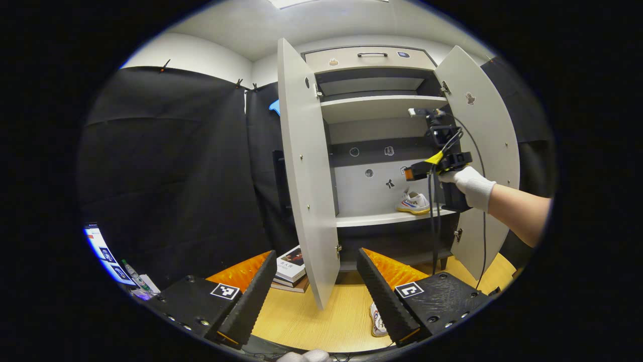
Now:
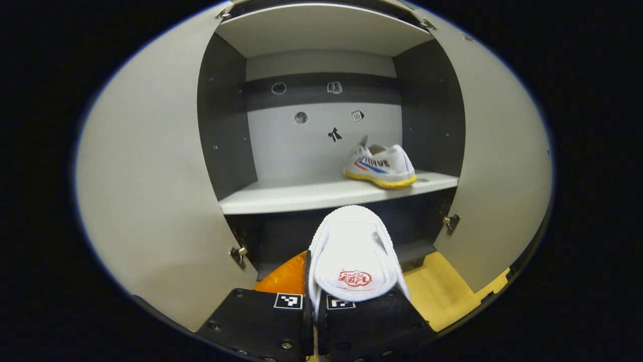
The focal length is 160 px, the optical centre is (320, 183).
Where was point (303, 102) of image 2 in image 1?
[370, 162]
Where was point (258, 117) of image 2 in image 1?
[341, 172]
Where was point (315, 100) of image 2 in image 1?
[377, 161]
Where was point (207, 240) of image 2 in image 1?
[331, 238]
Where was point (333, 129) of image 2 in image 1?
[389, 180]
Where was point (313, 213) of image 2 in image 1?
[373, 234]
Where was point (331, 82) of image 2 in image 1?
[387, 147]
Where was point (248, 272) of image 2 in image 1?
[337, 264]
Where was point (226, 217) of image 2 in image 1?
[335, 229]
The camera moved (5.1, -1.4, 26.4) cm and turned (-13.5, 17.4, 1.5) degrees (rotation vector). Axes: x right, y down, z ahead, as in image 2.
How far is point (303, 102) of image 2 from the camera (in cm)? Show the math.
In image 1: (370, 162)
Lens distortion: too large to triangulate
Depth ~ 36.4 cm
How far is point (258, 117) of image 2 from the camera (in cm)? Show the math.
In image 1: (341, 172)
Lens distortion: too large to triangulate
Depth ~ 36.6 cm
